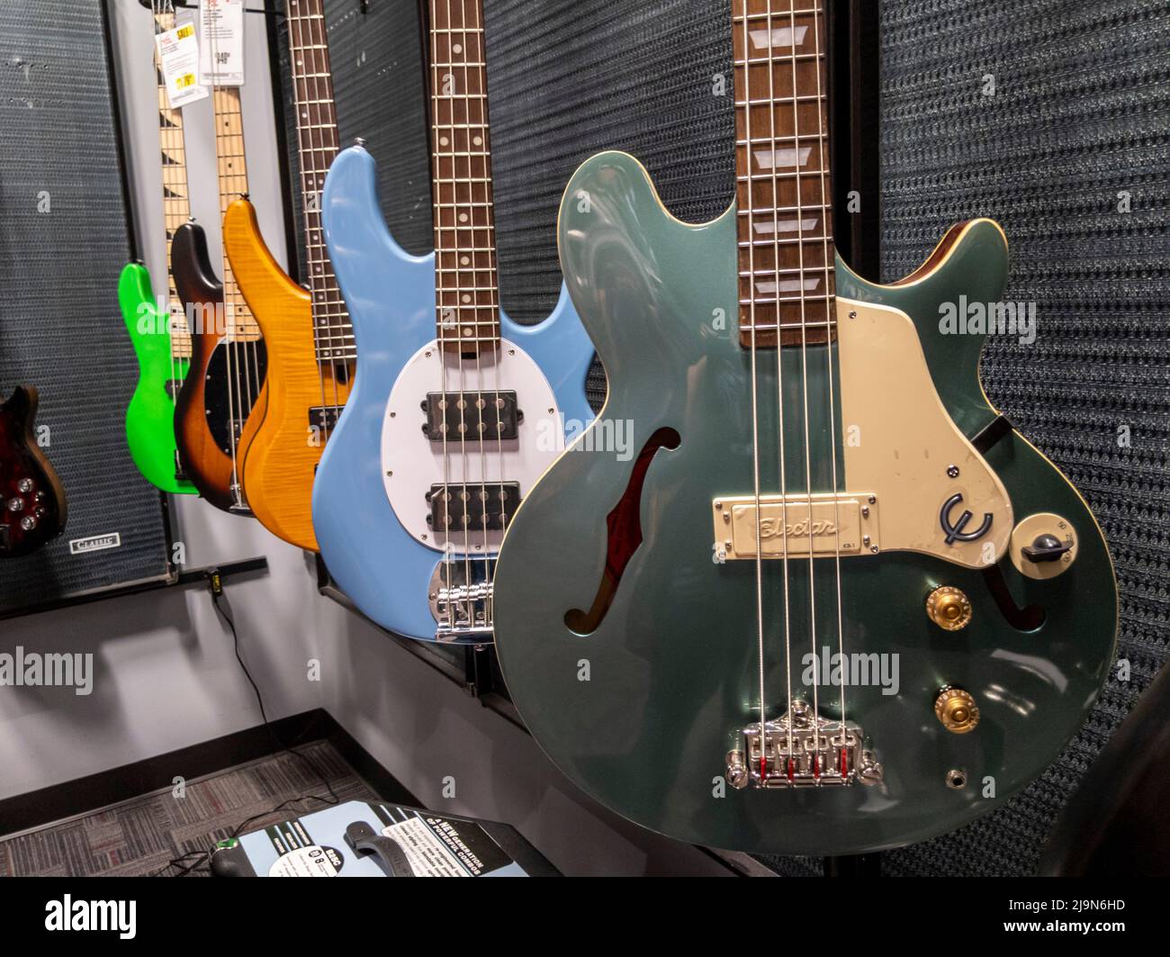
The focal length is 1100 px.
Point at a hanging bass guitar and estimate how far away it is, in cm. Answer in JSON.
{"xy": [160, 322], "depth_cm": 205.4}
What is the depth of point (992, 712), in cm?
97.9
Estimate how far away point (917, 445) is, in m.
0.984
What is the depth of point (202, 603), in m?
2.474
